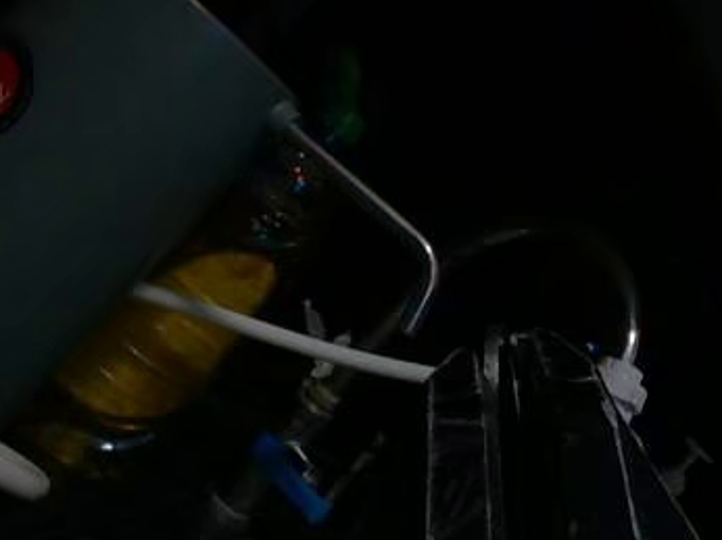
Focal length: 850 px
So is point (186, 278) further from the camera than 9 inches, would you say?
Yes
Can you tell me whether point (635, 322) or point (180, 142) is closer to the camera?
Point (180, 142) sits closer.
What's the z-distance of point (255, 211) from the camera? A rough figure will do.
That's 21 inches.
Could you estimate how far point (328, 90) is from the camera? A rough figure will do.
It's about 20 inches away.
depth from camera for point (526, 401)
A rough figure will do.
Somewhere near 3 inches.
